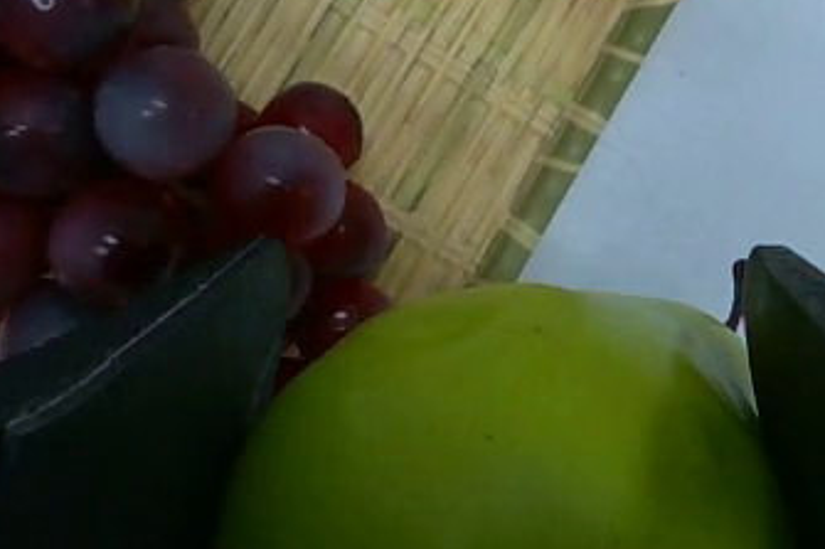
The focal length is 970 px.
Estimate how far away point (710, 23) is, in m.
0.237
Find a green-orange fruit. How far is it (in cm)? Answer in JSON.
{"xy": [503, 515], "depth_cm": 9.3}
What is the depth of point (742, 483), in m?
0.107
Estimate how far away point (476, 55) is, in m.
0.217
